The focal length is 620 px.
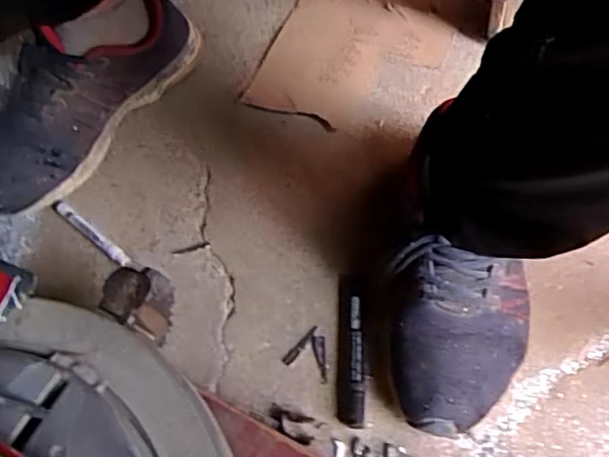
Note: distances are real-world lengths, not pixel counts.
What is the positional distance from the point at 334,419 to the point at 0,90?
0.471 metres

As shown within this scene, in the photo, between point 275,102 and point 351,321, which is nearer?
point 351,321

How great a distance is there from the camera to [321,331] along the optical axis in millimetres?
536

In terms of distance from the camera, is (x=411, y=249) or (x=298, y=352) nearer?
(x=411, y=249)

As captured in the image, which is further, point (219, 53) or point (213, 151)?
point (219, 53)

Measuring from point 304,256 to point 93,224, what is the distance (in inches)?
8.05

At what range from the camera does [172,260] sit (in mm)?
580

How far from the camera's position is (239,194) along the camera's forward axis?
614 millimetres

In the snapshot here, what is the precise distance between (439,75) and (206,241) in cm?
30.8

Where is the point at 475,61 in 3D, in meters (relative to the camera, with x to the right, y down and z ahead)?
(0.186, -0.182, 0.679)

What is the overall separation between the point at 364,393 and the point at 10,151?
0.394m

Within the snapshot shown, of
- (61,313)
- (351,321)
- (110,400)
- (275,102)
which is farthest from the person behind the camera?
(275,102)

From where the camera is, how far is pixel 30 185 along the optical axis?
586 millimetres

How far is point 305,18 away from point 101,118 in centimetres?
26.4

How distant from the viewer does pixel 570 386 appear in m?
0.504

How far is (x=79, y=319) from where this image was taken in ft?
1.516

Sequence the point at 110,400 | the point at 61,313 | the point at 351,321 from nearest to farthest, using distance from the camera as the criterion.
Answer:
1. the point at 110,400
2. the point at 61,313
3. the point at 351,321

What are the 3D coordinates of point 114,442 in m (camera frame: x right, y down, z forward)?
(-0.119, 0.135, 0.392)

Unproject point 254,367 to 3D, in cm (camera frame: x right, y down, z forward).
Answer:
(-4.2, 11.7, 52.5)

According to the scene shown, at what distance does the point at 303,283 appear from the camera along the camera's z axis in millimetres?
562

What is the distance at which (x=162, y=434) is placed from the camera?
41.3 centimetres

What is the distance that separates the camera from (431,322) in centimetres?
47.6

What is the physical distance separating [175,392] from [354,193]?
0.864ft
